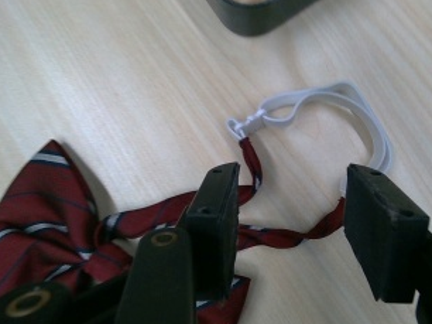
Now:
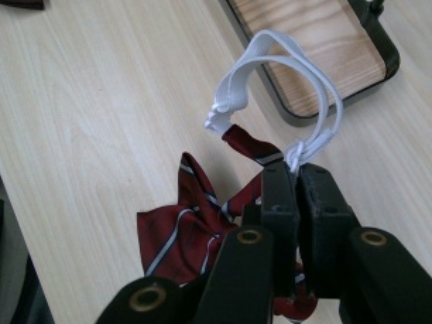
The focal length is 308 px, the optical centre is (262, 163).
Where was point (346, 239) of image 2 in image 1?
on the gripper
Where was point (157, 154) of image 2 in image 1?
[34, 108]
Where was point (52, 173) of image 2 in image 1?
out of view
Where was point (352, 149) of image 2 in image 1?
[340, 61]
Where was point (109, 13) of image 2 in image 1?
out of view
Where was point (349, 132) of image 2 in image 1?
[333, 35]
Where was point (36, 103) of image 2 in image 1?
out of view
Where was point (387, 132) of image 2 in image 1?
[393, 28]
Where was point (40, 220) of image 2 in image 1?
out of view
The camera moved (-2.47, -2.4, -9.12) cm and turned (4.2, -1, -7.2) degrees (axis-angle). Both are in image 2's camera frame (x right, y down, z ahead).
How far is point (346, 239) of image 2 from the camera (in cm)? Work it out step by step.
Match in image 1: it moves with the camera, so can't triangulate
Depth by eye ≈ 7.2 cm
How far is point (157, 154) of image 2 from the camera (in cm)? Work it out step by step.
Match in image 1: (34, 108)
Lens distortion: small
With the camera's turn undone = (34, 108) rotated by (-4.2, 1, 7.2) degrees = (52, 105)
Disparity in x = 52 - 157 = -105 px
Pixels from centre = 52 - 262 = -210 px
Depth = (focal length * move right - pixels from centre * move ahead) / disparity = (308 * (-2.47) - (-210) * (-9.12)) / (-105) = (-760.76 - 1915.2) / (-105) = -2675.96 / (-105) = 25.5 cm
